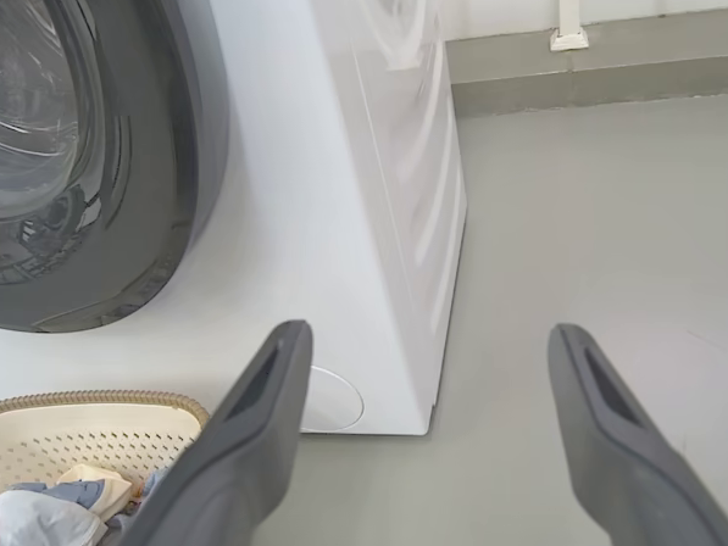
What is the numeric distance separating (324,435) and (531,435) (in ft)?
0.665

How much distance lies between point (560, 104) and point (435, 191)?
19.91 inches

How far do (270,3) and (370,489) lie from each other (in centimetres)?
41.7

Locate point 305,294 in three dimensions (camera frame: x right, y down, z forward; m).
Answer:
(-0.043, 0.016, 0.457)

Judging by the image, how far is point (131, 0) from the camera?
0.292 meters

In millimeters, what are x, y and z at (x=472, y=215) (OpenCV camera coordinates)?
(155, -82, 832)

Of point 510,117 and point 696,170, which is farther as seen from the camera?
point 510,117

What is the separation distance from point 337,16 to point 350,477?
1.330ft

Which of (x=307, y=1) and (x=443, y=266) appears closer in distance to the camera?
(x=307, y=1)

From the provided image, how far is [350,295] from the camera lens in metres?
0.446

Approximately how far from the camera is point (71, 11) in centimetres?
31.4

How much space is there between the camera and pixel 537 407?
1.863ft

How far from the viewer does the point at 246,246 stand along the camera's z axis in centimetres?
43.9

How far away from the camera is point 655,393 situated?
543 millimetres

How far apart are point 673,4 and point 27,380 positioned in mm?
1163

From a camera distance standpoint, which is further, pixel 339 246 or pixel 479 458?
pixel 479 458

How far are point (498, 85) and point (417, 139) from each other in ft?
1.759

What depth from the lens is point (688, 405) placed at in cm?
52.6

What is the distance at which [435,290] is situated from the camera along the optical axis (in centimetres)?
60.6

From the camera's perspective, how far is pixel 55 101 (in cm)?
44.5

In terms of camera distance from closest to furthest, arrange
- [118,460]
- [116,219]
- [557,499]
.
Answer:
[116,219], [557,499], [118,460]

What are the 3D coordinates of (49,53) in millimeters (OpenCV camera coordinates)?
(-222, -156, 425)

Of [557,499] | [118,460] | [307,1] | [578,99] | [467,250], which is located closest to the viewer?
[307,1]
